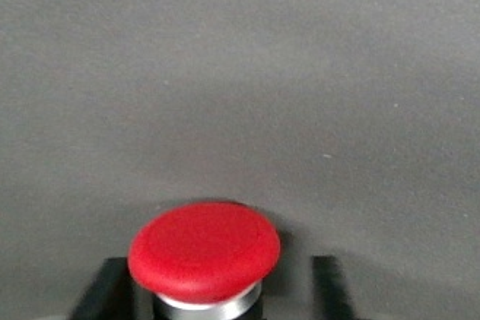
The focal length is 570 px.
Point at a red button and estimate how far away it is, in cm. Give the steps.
Position in the image: (203, 252)
Endpoints: (130, 252), (279, 252)
Apparent size = 279 - 130 = 149 px
True size ≈ 3.8 cm
Depth = focal length · true size / apparent size = 570 · 3.8 / 149 = 14.5 cm
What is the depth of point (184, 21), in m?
0.153
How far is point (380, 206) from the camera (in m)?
0.164
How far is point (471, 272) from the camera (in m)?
0.169
